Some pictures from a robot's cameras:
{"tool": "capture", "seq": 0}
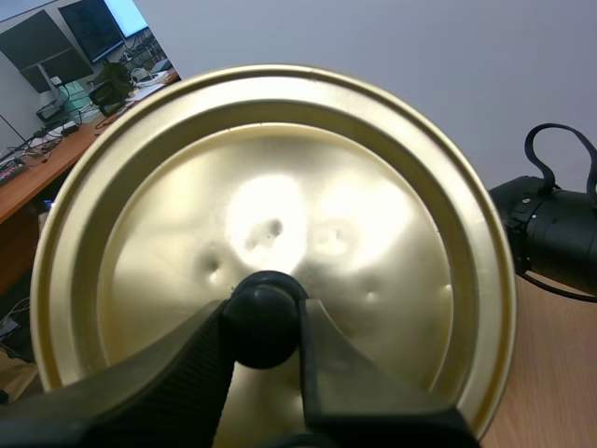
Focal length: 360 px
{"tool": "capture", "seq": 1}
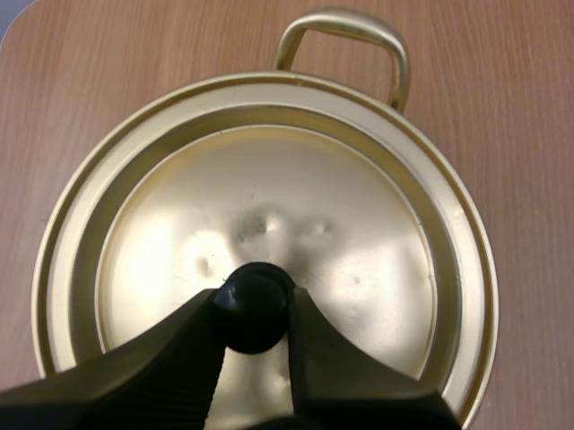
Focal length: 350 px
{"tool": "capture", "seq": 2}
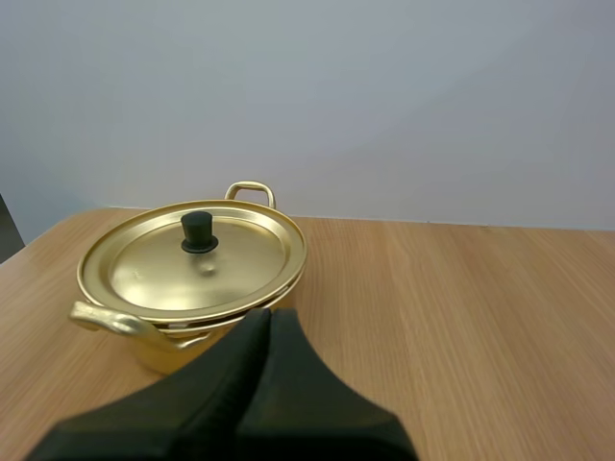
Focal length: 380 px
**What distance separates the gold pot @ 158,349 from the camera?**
From the lens, the gold pot @ 158,349 is about 21.8cm away.

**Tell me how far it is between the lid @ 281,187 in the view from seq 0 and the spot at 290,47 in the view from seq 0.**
As the crow flies, the lid @ 281,187 in the view from seq 0 to the spot at 290,47 in the view from seq 0 is 37.1cm.

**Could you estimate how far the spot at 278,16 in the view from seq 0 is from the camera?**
The spot at 278,16 in the view from seq 0 appears at a camera distance of 43.5cm.

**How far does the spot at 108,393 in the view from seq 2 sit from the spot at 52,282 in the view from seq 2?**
The estimated distance from the spot at 108,393 in the view from seq 2 to the spot at 52,282 in the view from seq 2 is 16.6cm.

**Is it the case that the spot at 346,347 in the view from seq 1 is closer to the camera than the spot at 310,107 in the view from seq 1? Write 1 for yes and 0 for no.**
1

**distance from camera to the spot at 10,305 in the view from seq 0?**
The spot at 10,305 in the view from seq 0 sits 201.2cm from the camera.

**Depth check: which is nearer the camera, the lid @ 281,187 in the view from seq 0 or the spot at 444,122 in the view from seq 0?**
Comparing the lid @ 281,187 in the view from seq 0 with the spot at 444,122 in the view from seq 0, the nearer to the camera is the lid @ 281,187 in the view from seq 0.

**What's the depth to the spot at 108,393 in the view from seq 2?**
The depth at the spot at 108,393 in the view from seq 2 is 25.7cm.

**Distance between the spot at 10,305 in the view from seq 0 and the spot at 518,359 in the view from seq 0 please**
A string stretched from the spot at 10,305 in the view from seq 0 to the spot at 518,359 in the view from seq 0 would measure 249.4cm.

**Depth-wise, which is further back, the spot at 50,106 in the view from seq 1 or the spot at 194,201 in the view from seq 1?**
Ranking the spot at 50,106 in the view from seq 1 and the spot at 194,201 in the view from seq 1 by depth, the farther comes out as the spot at 50,106 in the view from seq 1.

